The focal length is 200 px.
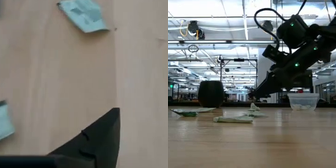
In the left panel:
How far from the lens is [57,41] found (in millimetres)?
192

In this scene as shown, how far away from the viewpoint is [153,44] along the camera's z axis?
0.653 ft

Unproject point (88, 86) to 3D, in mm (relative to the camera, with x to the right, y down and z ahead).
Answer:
(4, 2, 168)

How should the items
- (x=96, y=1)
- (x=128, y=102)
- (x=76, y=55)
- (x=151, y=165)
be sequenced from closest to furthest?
1. (x=151, y=165)
2. (x=128, y=102)
3. (x=76, y=55)
4. (x=96, y=1)

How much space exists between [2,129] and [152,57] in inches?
5.47

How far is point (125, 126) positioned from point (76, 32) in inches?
4.08

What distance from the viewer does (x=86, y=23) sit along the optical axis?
198mm

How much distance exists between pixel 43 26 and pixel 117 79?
0.089 m

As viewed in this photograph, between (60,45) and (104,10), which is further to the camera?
(104,10)

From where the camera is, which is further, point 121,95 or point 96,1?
point 96,1

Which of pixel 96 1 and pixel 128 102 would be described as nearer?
pixel 128 102

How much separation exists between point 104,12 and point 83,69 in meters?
0.082

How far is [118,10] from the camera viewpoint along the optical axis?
0.737 ft

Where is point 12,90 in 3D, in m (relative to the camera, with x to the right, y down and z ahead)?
(-0.052, 0.005, 0.163)

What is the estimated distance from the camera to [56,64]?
17.8 centimetres

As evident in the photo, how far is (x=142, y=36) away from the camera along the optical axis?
20.4 centimetres

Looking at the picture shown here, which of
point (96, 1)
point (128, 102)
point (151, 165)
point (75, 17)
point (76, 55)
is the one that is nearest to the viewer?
point (151, 165)

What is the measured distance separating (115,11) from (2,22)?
0.113 metres

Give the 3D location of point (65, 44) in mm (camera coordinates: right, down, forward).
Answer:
(-16, -37, 191)

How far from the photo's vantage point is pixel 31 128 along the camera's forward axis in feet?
0.484

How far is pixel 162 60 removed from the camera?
7.39 inches

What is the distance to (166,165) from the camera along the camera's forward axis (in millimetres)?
135

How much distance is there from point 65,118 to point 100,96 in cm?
3.2
